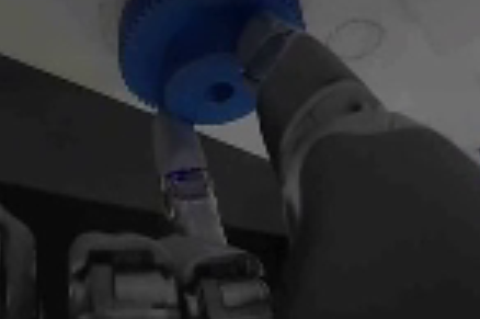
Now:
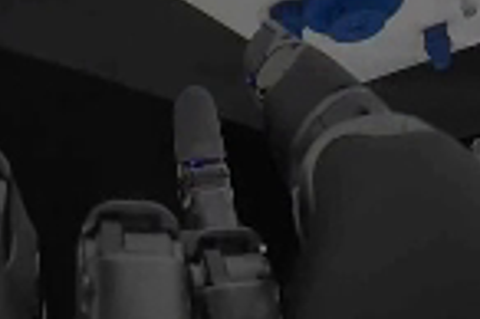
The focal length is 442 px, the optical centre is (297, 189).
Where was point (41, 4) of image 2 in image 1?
[104, 162]
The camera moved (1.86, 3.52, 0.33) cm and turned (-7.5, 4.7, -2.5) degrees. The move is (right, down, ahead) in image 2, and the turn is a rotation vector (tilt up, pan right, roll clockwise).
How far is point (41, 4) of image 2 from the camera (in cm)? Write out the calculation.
In image 1: (104, 162)
Lens distortion: too large to triangulate
Depth by eye: about 20.9 cm
